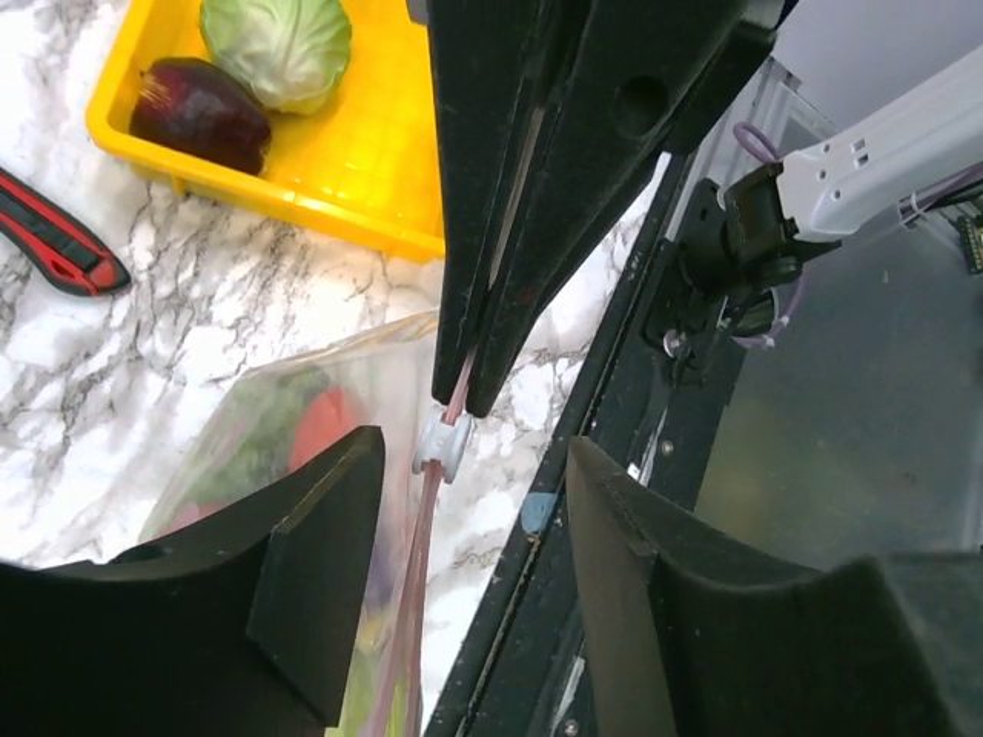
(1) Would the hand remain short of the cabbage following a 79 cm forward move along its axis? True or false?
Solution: false
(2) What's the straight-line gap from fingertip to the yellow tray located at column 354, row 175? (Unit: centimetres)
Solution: 38.5
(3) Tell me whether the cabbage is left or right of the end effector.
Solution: left
